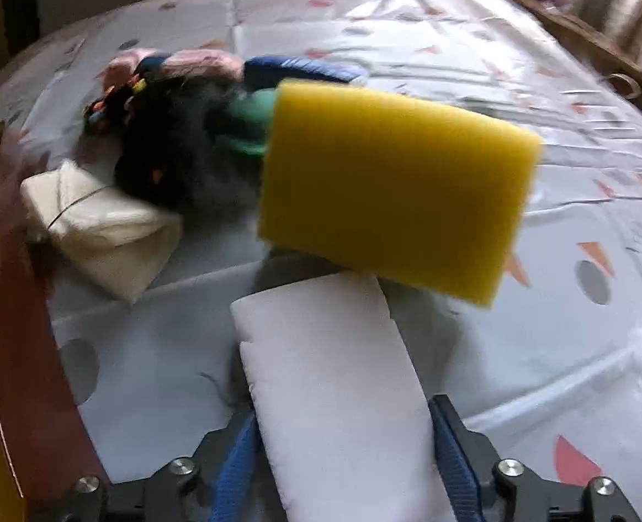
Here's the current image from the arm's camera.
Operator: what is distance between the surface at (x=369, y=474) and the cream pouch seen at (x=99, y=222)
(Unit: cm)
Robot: about 14.1 cm
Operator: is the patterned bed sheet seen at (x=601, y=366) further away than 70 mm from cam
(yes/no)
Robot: yes
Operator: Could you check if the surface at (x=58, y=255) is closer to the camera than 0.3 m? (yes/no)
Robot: yes
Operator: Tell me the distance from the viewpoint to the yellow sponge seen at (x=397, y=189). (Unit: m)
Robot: about 0.112 m
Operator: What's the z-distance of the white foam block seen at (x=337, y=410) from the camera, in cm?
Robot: about 10.2 cm
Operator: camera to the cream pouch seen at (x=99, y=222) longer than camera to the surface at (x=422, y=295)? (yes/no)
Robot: no
